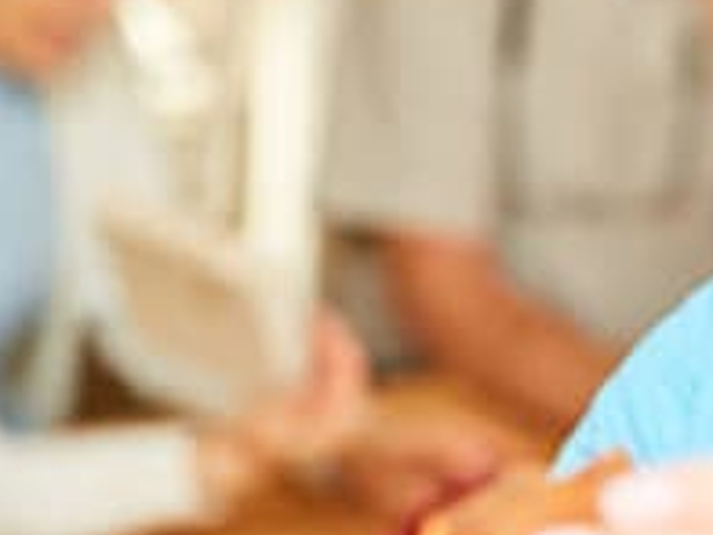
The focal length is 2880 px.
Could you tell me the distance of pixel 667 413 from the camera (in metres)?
0.58

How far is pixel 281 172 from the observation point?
2.45 metres

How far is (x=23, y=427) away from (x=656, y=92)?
439 millimetres

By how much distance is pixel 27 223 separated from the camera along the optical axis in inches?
66.5

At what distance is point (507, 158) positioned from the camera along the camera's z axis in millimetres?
1805

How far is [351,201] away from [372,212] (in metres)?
0.02

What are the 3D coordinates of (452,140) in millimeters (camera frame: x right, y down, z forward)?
(60, -79, 1793)

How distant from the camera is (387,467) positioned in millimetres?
1406

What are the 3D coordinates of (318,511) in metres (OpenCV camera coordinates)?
(-0.02, 0.12, 1.43)

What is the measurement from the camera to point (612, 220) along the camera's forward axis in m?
1.79

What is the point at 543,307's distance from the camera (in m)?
1.78

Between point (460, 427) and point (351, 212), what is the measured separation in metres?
0.44

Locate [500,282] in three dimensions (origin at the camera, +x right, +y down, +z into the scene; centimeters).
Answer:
(9, 1, 180)

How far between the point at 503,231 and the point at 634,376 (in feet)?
4.03

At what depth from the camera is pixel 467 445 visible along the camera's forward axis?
4.51 feet

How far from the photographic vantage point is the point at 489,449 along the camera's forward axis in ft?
4.47
